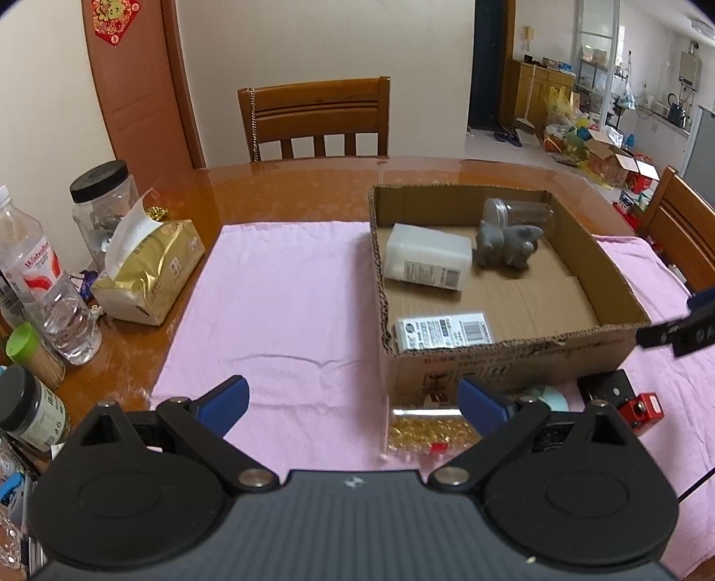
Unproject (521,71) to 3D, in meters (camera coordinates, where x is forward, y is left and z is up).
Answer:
(2.537, -1.762, 2.400)

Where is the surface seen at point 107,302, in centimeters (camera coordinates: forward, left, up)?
(31.2, 28.7, -0.3)

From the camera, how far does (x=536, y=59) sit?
8.447 ft

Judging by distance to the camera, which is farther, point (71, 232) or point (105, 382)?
point (71, 232)

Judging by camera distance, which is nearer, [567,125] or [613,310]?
[613,310]

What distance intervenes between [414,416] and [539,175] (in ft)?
1.959

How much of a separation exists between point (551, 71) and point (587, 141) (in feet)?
3.076

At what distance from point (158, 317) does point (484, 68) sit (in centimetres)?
408.1

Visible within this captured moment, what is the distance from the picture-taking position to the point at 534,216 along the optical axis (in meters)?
0.362

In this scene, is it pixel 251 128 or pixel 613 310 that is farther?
pixel 251 128

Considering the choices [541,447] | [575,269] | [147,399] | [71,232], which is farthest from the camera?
[71,232]

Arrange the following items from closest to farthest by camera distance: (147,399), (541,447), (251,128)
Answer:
(541,447) → (147,399) → (251,128)

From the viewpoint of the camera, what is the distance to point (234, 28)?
1.363m

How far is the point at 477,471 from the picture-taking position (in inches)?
2.40

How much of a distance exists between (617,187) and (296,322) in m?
3.372

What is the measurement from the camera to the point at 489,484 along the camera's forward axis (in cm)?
5.5

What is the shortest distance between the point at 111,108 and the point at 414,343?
164.7 cm

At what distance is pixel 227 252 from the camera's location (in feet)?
1.339

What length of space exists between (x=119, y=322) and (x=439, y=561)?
41.8cm

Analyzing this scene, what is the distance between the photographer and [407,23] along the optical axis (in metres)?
1.383

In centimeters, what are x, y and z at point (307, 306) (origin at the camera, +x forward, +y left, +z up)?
(33.9, 4.7, -0.6)

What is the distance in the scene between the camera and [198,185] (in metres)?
0.565

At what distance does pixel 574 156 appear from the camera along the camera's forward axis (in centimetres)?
257.0
